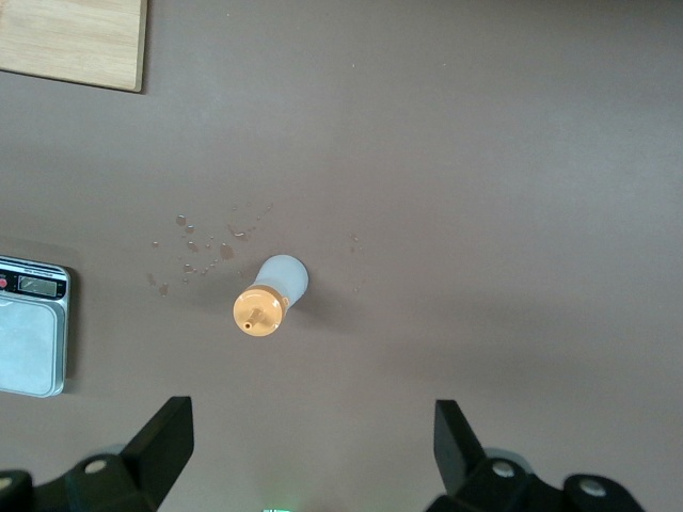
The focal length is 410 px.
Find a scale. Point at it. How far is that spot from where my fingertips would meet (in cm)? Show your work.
Where the fingertips would meet: pixel (316, 408), depth ≈ 16.4 cm
Scale: pixel (34, 288), depth ≈ 59.0 cm
Forward = object depth − fingertip depth = 59.0 − 16.4 = 42.6 cm
Right of the fingertips ≈ -43.5 cm
Down from the fingertips ≈ -1.5 cm
Total distance = √(forward² + right² + down²) = √(42.6² + (-43.5)² + (-1.5)²) = 60.9 cm
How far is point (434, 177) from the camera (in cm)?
56.5
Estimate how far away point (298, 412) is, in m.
0.635
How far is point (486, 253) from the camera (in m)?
0.581
